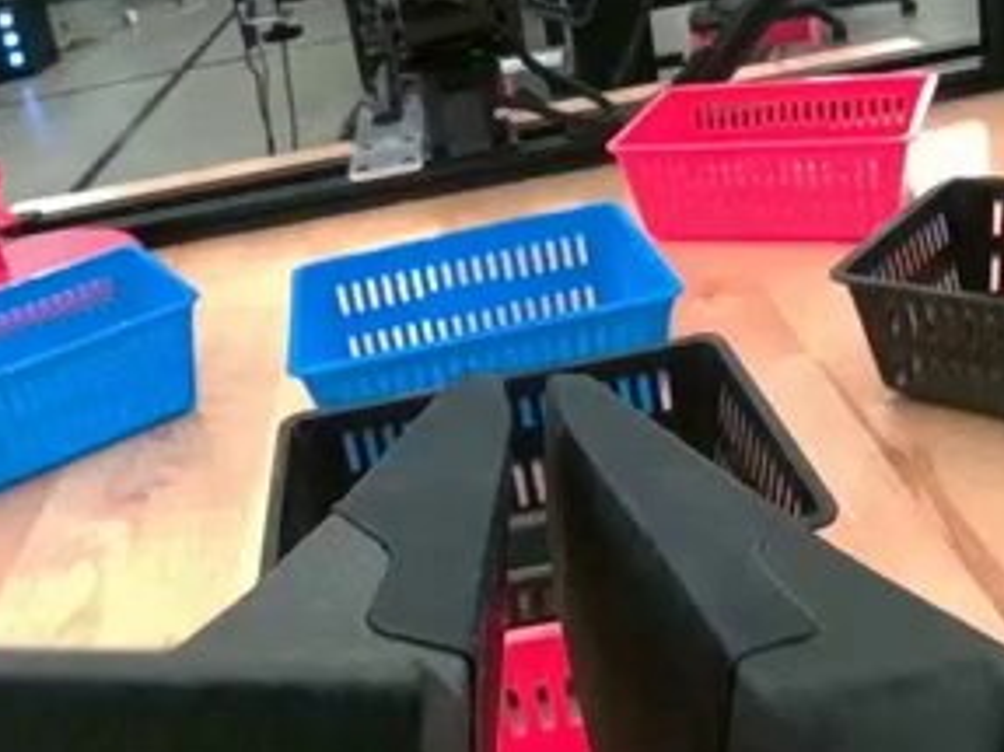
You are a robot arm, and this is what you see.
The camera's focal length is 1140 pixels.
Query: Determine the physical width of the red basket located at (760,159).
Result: 13.6 centimetres, roughly.
